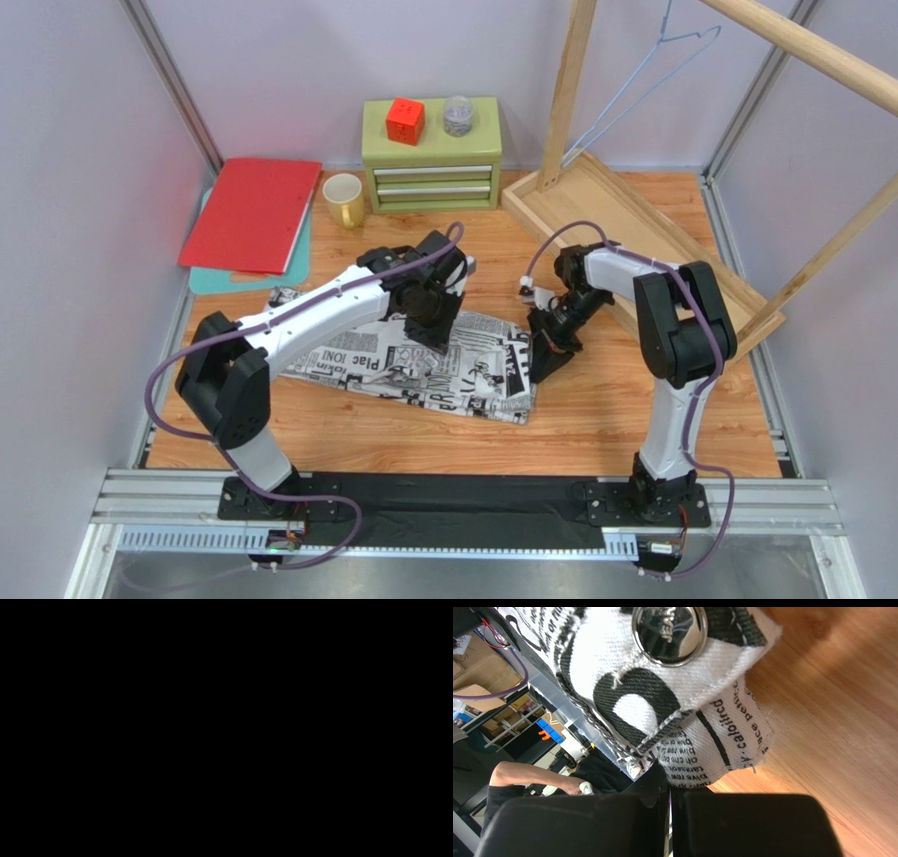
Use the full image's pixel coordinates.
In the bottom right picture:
Work out how far the gripper fingertips are from the metal button near (668, 631). Reply in plain English.
0.105 metres, roughly.
